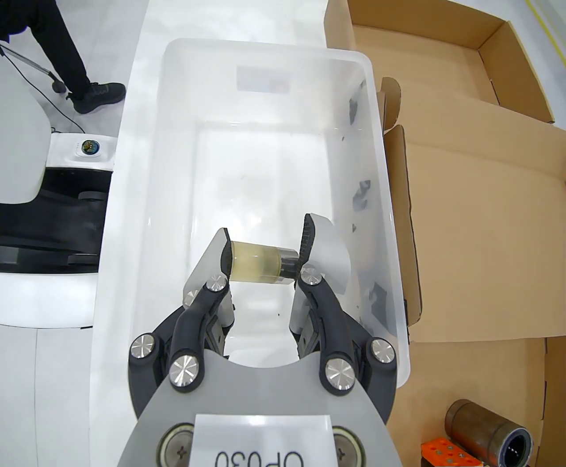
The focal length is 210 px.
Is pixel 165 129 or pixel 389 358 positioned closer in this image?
pixel 389 358

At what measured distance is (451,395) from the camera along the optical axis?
236 millimetres

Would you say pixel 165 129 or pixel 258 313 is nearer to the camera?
pixel 165 129

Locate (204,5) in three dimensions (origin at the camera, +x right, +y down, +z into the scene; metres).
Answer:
(-0.103, -0.379, 0.327)

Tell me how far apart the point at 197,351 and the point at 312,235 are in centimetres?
6.7

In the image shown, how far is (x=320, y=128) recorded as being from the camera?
28.8cm

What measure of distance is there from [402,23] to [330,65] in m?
0.281

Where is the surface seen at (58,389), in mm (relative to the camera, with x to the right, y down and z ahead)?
(-828, 619, 813)

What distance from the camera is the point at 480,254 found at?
0.684 feet

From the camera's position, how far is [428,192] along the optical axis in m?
0.221

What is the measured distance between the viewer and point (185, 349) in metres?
0.065

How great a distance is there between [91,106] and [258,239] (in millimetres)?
1352

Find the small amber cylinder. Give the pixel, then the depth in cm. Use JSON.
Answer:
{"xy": [253, 262], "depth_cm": 12.6}

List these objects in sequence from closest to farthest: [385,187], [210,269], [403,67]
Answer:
1. [210,269]
2. [385,187]
3. [403,67]

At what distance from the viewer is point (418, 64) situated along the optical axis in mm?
327

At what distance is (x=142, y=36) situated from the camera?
0.308 m

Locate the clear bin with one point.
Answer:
[380,146]

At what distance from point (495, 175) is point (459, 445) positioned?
0.318 m

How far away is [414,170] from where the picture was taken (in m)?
0.226
